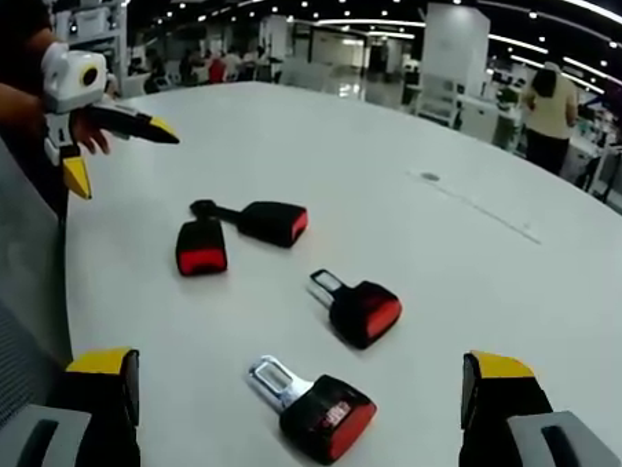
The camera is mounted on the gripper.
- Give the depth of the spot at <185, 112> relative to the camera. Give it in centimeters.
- 91.8 centimeters
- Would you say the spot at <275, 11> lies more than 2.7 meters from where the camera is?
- Yes
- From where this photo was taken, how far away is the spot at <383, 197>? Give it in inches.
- 18.1 inches
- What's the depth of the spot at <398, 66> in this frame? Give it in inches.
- 202.7 inches
